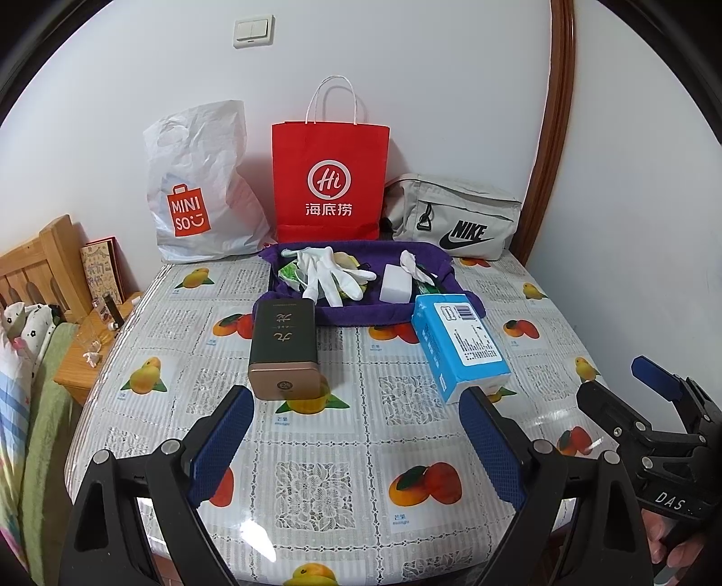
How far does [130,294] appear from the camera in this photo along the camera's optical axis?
0.697 metres

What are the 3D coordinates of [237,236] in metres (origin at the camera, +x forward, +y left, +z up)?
(0.503, 0.239, 0.153)

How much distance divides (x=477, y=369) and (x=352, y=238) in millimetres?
398

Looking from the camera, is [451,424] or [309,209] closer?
[451,424]

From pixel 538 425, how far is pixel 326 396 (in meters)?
0.301

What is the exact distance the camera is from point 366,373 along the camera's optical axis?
36.7cm

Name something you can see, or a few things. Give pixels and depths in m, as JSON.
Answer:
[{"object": "red paper bag", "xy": [332, 180], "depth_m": 0.505}, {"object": "white sponge block", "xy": [397, 282], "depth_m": 0.467}, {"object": "crumpled white tissue", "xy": [409, 261], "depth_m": 0.483}, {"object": "dark tin", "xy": [284, 350], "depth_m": 0.302}, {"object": "white plastic bag", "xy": [199, 189], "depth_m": 0.399}, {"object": "purple towel", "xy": [397, 316], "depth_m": 0.423}]

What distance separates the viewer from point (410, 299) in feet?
1.563

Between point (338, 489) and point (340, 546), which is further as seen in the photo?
point (338, 489)

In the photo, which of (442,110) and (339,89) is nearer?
(339,89)

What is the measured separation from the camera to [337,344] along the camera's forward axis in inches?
15.75

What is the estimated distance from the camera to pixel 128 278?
0.678 metres

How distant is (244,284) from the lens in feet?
1.584

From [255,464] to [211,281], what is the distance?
1.180 feet

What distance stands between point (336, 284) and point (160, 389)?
0.314 meters

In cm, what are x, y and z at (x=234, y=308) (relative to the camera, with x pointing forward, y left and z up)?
(43.1, 20.3, 0.8)

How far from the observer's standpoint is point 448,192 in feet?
1.804

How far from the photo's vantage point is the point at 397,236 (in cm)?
63.9
